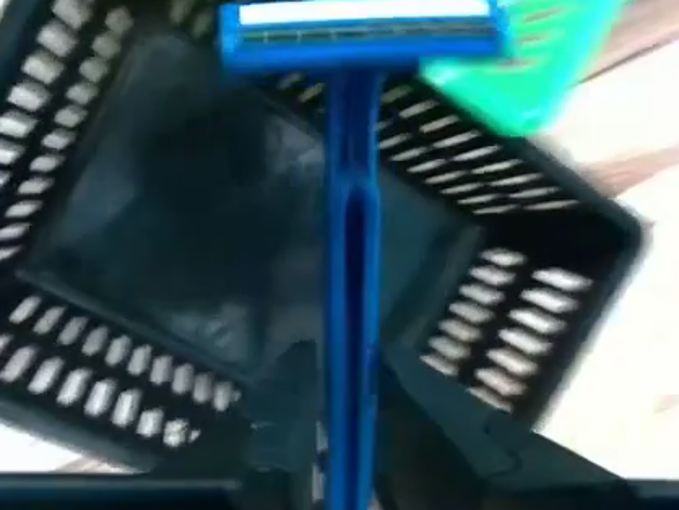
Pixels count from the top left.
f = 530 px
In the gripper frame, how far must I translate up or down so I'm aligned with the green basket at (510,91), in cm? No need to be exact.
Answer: It's 5cm up in the gripper's frame.
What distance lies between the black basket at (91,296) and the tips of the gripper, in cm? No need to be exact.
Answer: Around 9cm, I'd say.
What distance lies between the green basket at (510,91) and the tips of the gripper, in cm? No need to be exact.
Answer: Around 7cm, I'd say.
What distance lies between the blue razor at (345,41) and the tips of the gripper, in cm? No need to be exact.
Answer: Around 6cm, I'd say.
